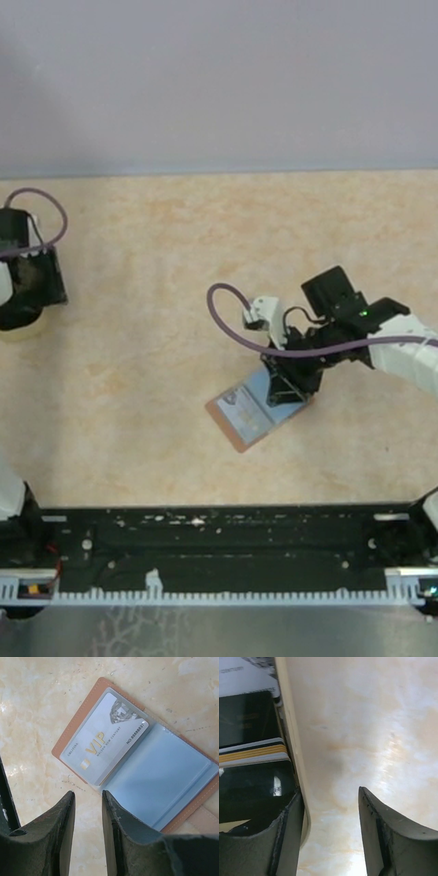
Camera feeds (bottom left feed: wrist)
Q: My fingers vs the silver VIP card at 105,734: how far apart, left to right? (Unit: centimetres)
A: Right: 1.7 centimetres.
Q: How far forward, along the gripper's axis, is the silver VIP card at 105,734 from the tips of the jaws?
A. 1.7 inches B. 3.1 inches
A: B
